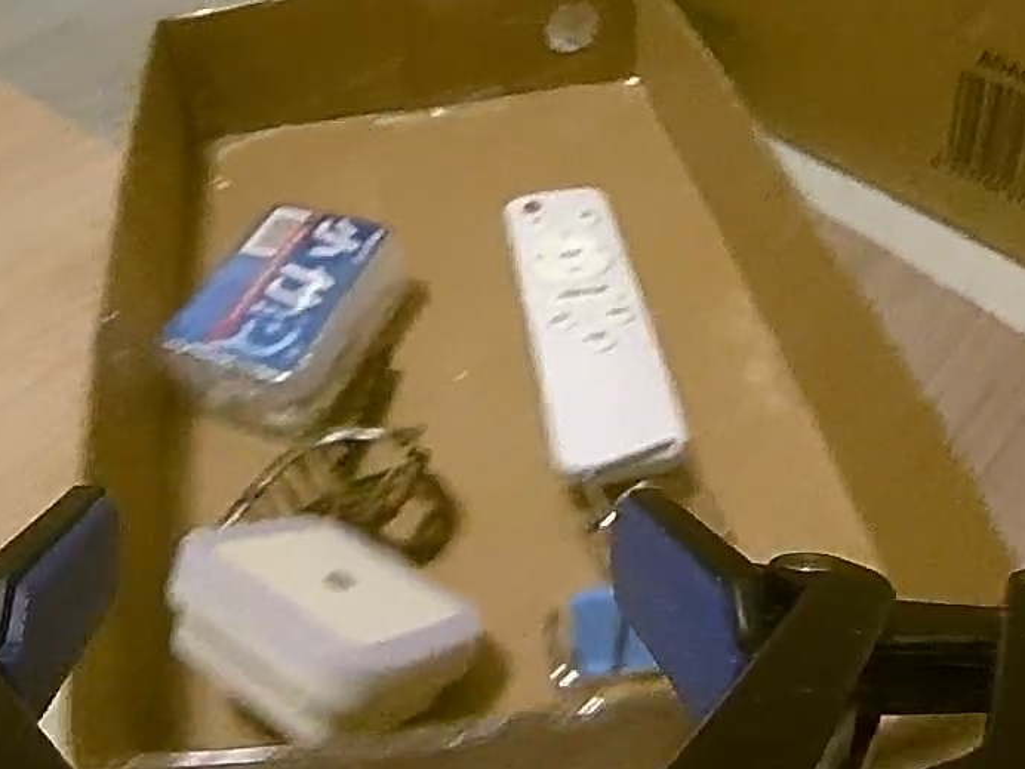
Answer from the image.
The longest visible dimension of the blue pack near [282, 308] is 86 mm.
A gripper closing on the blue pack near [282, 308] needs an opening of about 59 mm.
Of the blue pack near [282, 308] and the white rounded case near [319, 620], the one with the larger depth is the blue pack.
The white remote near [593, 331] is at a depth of 348 mm.
